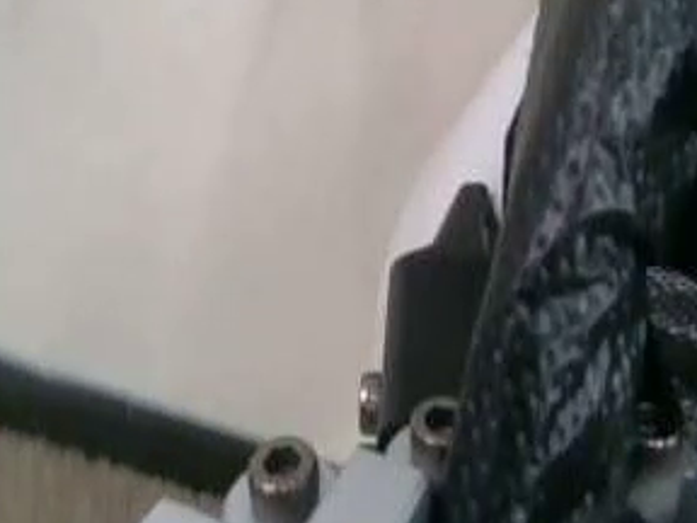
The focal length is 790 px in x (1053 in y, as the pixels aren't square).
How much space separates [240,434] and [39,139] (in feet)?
0.70

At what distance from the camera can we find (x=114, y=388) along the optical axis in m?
0.54

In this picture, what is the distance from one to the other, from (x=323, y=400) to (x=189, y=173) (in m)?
0.16

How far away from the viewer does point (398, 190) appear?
1.449ft

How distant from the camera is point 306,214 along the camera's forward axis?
45.5 centimetres

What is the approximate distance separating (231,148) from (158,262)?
0.08 metres

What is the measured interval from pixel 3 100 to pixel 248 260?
144mm

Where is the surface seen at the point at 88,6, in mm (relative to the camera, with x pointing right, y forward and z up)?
(-122, 384, 91)

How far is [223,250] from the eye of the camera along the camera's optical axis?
0.47 m

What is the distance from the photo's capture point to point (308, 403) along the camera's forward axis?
54.3 centimetres

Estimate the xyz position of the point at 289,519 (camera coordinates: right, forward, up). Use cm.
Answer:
(-0.7, 9.2, -2.2)

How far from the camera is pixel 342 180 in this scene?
0.44 metres

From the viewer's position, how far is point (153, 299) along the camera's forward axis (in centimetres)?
49.3

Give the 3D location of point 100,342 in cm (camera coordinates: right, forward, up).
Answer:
(-15.5, 51.5, -3.8)

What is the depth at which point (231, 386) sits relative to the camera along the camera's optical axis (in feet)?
1.76

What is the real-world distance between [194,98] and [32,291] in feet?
0.50

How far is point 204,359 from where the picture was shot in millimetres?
523

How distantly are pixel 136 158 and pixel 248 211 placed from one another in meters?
0.06
